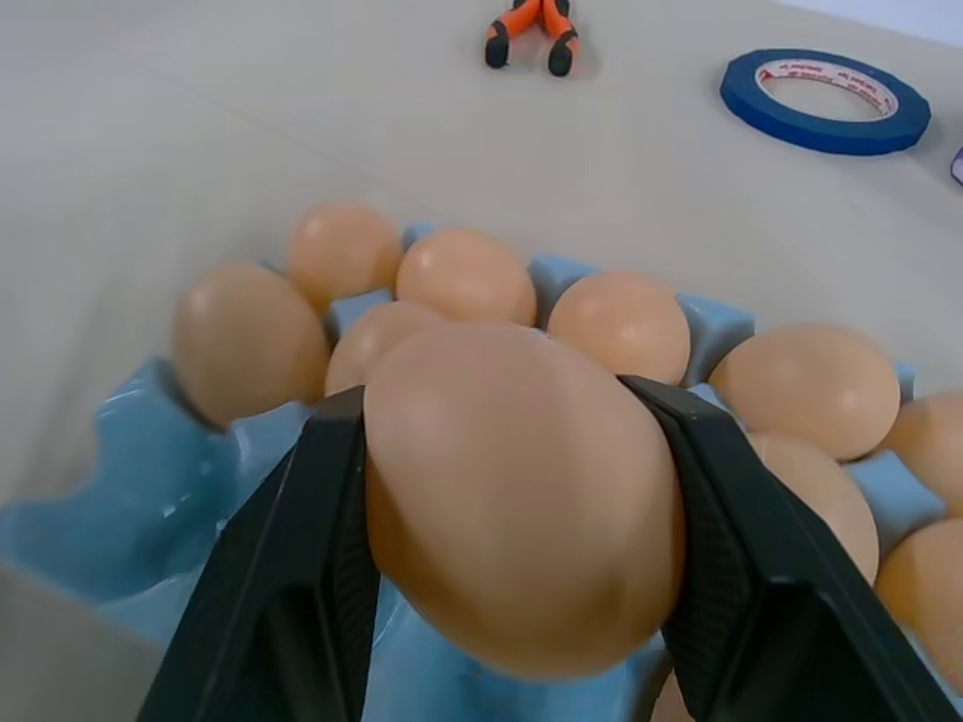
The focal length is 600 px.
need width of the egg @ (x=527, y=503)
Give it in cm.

3.8 centimeters.

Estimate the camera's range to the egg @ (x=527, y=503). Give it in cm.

6.7 centimeters.

